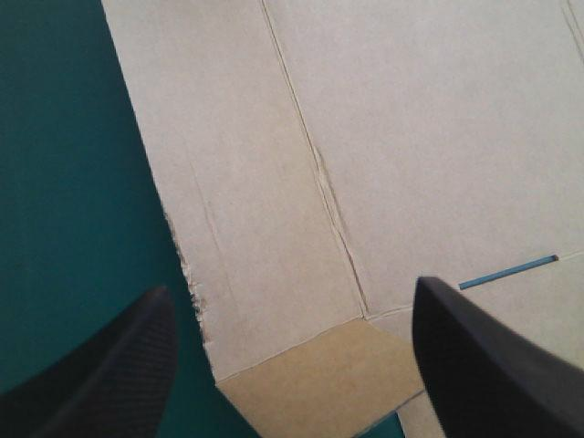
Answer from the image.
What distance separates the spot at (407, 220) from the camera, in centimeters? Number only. 28.3
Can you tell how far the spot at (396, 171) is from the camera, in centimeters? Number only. 28.5
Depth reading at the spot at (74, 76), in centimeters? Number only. 31.2
